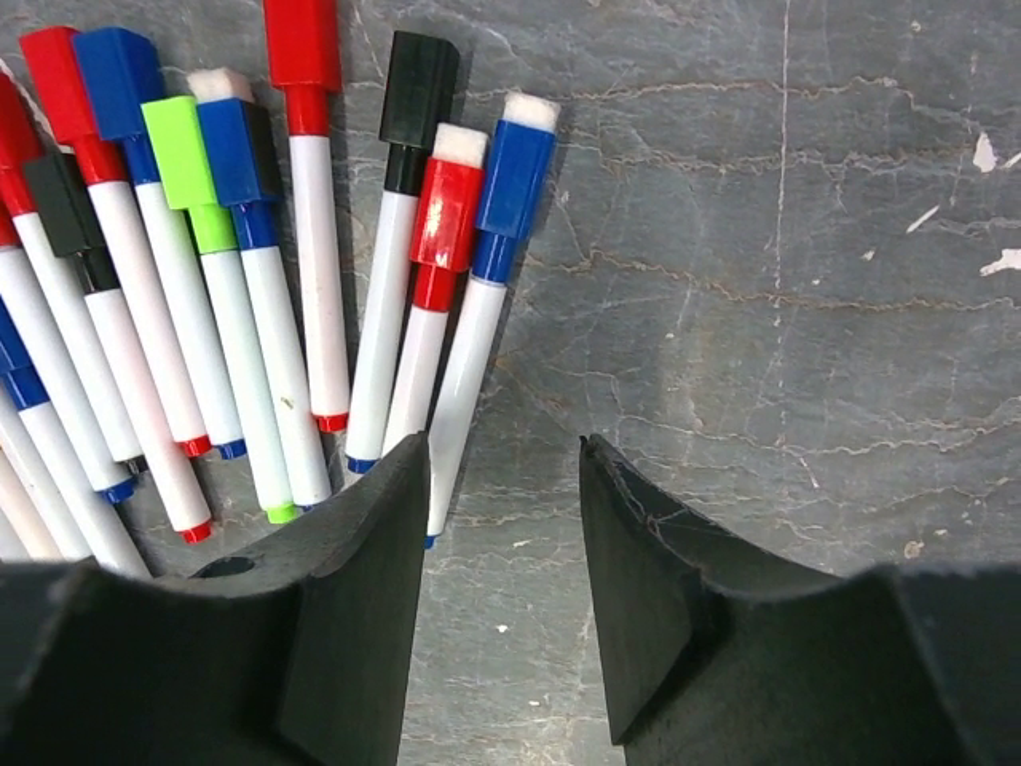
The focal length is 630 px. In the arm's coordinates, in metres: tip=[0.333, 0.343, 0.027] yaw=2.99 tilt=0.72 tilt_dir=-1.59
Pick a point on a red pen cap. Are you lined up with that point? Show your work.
Red pen cap: at (48, 48)
Where the gripper would land, going straight down: (509, 440)
Offset right in the image ≈ -0.103 m
Offset up in the image ≈ 0.093 m
Image right, in the arm's axes = (cos(yaw), sin(yaw)) = (cos(2.99), sin(2.99)) = (-0.989, 0.151)
Image up, in the arm's axes = (-sin(yaw), cos(yaw)) = (-0.151, -0.989)
Move = offset right × image right + offset up × image up = -0.103 × (-0.989, 0.151) + 0.093 × (-0.151, -0.989) = (0.088, -0.108) m
Target = tip + move = (0.333, 0.343) + (0.088, -0.108) = (0.421, 0.235) m
Length of the move = √(0.088² + (-0.108)²) = 0.139 m
Lined up (within 0.02 m)? 0.139 ≥ 0.02, so no
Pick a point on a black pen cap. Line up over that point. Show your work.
Black pen cap: at (423, 63)
Where the gripper would land, going straight down: (509, 440)
Offset right in the image ≈ -0.017 m
Offset up in the image ≈ 0.087 m
Image right, in the arm's axes = (cos(yaw), sin(yaw)) = (cos(2.99), sin(2.99)) = (-0.989, 0.151)
Image up, in the arm's axes = (-sin(yaw), cos(yaw)) = (-0.151, -0.989)
Move = offset right × image right + offset up × image up = -0.017 × (-0.989, 0.151) + 0.087 × (-0.151, -0.989) = (0.004, -0.089) m
Target = tip + move = (0.333, 0.343) + (0.004, -0.089) = (0.337, 0.254) m
Length of the move = √(0.004² + (-0.089)²) = 0.089 m
Lined up to begin with (within 0.02 m)? 0.089 ≥ 0.02, so no
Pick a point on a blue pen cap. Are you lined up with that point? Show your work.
Blue pen cap: at (118, 63)
Where the gripper would land, going straight down: (509, 440)
Offset right in the image ≈ -0.087 m
Offset up in the image ≈ 0.090 m
Image right, in the arm's axes = (cos(yaw), sin(yaw)) = (cos(2.99), sin(2.99)) = (-0.989, 0.151)
Image up, in the arm's axes = (-sin(yaw), cos(yaw)) = (-0.151, -0.989)
Move = offset right × image right + offset up × image up = -0.087 × (-0.989, 0.151) + 0.090 × (-0.151, -0.989) = (0.072, -0.102) m
Target = tip + move = (0.333, 0.343) + (0.072, -0.102) = (0.405, 0.241) m
Length of the move = √(0.072² + (-0.102)²) = 0.125 m
Lined up (within 0.02 m)? 0.125 ≥ 0.02, so no
